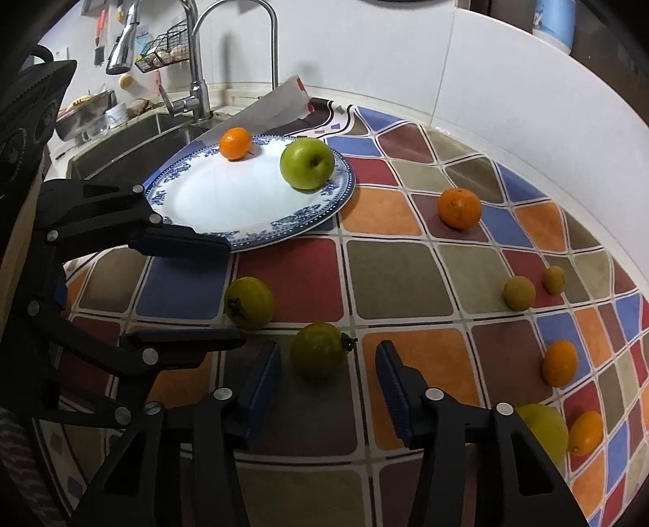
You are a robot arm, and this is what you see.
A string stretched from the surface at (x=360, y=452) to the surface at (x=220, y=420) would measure 7.7 cm.
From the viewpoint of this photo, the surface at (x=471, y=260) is 18.7 cm away.
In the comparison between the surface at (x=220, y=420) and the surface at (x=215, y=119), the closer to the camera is the surface at (x=220, y=420).
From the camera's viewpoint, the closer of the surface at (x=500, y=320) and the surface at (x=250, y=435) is the surface at (x=250, y=435).
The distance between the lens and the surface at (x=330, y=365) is 11.2 cm.
